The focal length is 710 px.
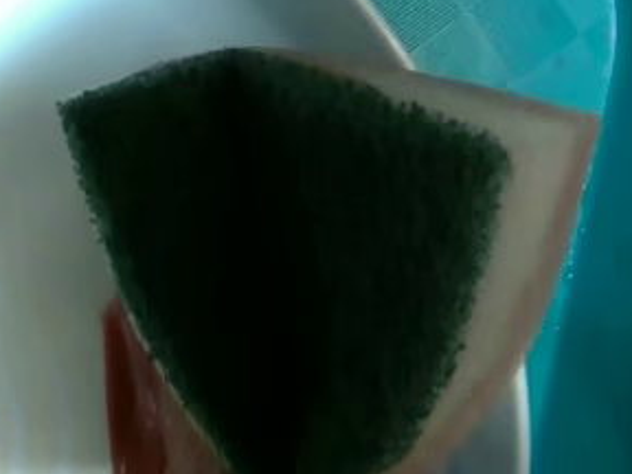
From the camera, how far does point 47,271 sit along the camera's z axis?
0.107 metres

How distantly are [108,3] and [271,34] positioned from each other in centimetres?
2.4

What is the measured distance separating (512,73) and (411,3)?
0.019 meters

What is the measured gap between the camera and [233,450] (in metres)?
0.081

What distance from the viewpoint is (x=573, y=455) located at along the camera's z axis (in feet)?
0.387

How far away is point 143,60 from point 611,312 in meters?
0.082

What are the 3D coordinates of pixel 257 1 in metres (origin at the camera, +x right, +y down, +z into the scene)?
(-0.008, -0.033, 0.099)

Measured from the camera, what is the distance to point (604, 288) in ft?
0.375

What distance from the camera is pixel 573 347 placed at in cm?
11.6

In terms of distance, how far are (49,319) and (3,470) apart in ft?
0.086

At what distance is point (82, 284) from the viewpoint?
10.8cm

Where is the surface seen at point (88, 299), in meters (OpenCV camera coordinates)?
(-0.035, 0.010, 0.108)

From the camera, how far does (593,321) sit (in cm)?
11.5

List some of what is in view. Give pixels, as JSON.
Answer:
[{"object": "folded green sponge", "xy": [299, 281]}]

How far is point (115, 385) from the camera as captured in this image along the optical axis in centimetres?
11.1
